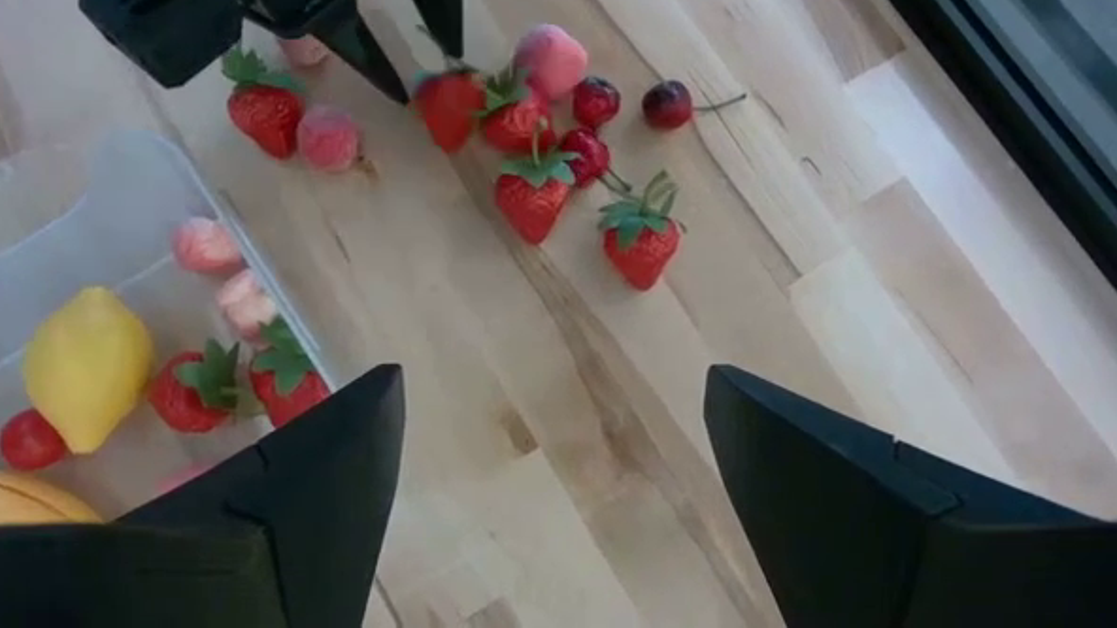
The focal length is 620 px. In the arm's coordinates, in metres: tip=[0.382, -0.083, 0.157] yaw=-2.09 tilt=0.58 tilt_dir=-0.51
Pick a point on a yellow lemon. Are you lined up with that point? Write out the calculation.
Yellow lemon: pixel (87, 364)
Going straight down, the gripper lands at: (540, 410)
Gap right in the image ≈ -0.172 m
Gap up in the image ≈ 0.013 m
Image right, in the arm's axes = (cos(yaw), sin(yaw)) = (cos(-2.09), sin(-2.09)) = (-0.496, -0.868)
Image up, in the arm's axes = (-sin(yaw), cos(yaw)) = (0.868, -0.496)
Move = gap right · image right + gap up · image up = -0.172 · (-0.496, -0.868) + 0.013 · (0.868, -0.496) = (0.097, 0.143) m
Goal = tip + move = (0.382, -0.083) + (0.097, 0.143) = (0.479, 0.060) m
Length of the move = √(0.097² + 0.143²) = 0.173 m
Lined up (within 0.02 m)? 0.173 ≥ 0.02, so no
